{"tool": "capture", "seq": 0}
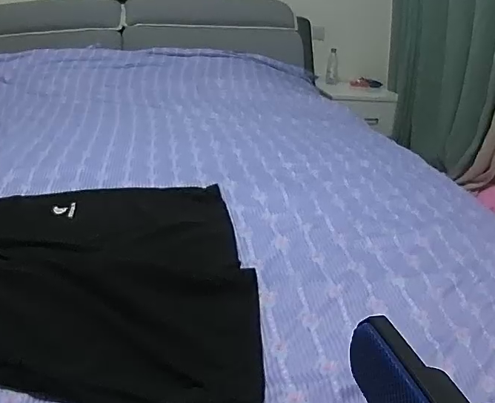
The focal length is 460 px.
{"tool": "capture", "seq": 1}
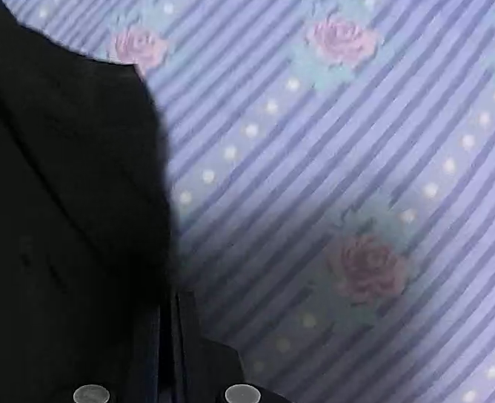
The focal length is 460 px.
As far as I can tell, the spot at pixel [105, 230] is 0.13 metres from the camera.
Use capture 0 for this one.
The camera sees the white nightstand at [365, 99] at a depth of 2.46 metres.
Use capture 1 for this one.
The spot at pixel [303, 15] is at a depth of 0.15 metres.
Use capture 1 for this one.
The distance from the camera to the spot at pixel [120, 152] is 0.13 metres.
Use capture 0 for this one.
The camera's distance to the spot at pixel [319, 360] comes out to 0.53 metres.
